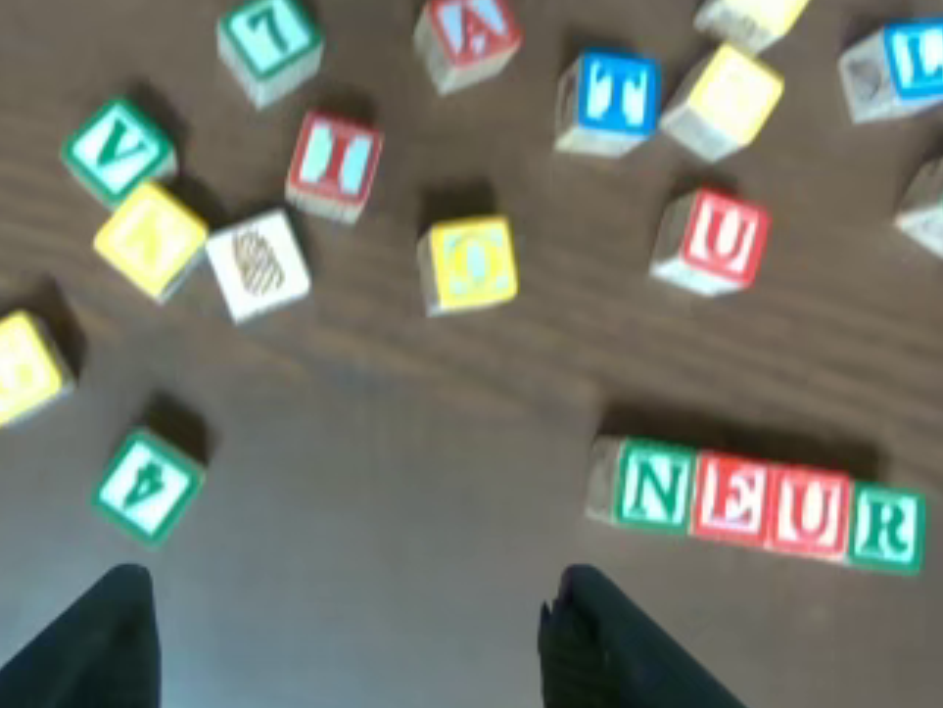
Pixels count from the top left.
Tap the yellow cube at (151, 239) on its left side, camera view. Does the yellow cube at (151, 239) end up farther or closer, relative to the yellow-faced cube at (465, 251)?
closer

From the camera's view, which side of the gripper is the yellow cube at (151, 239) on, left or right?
left

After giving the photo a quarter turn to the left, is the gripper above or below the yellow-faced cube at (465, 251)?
below

